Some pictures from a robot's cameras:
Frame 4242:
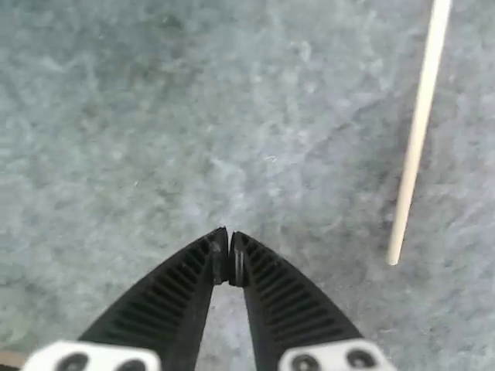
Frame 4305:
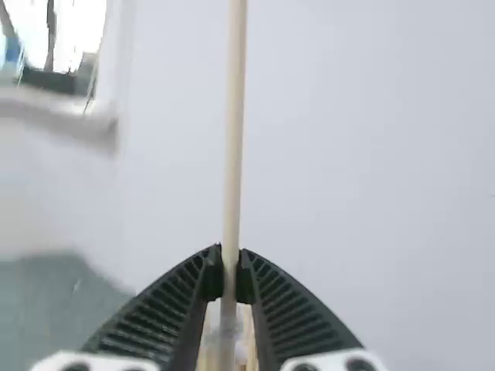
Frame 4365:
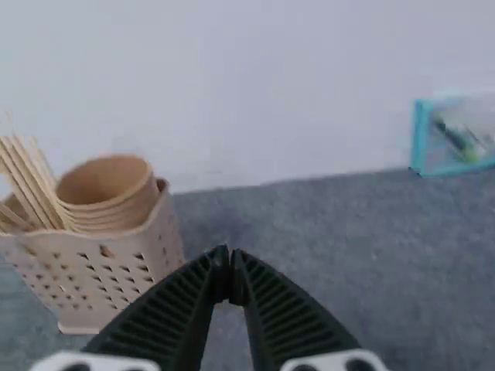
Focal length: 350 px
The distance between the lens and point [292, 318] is 3.5 inches.
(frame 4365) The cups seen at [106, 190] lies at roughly 13.2 inches from the camera.
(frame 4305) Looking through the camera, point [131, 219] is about 22.1 inches away.
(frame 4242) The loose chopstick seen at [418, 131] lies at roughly 6.5 inches from the camera.
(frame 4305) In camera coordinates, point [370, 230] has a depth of 15.1 inches.
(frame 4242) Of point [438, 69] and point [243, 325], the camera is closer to point [438, 69].
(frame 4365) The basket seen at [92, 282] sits 12.6 inches from the camera.
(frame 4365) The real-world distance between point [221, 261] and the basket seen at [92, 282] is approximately 9.9 inches.
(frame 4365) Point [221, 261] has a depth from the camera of 4.6 inches.
